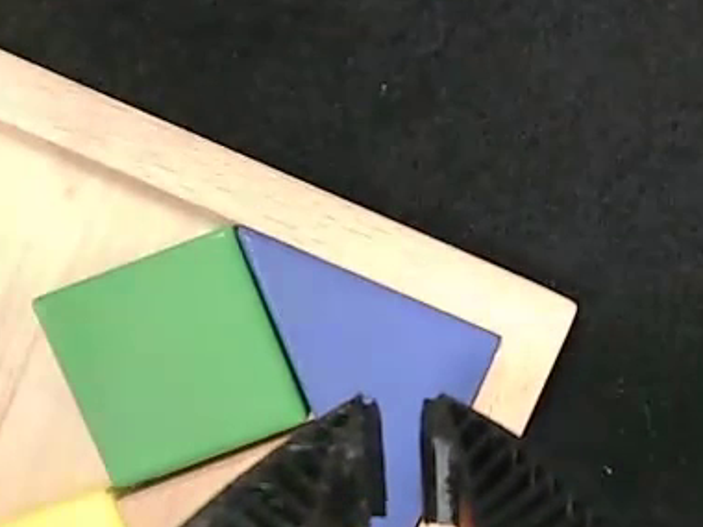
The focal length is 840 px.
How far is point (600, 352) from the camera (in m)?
0.15
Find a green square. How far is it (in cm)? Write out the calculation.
Pixel: (167, 346)
Edge pixels: (131, 263), (211, 456)
Size in pixels = √((211 − 131)² + (456 − 263)²) = 209 px
Physical size ≈ 3.6 cm
Distance from the camera = focal length × physical size ÷ size in pixels = 840 × 3.6 ÷ 209 = 14.5 cm
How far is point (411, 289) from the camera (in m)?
0.15
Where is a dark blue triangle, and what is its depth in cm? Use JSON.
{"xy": [356, 337], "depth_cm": 14.7}
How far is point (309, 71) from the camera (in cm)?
14.7
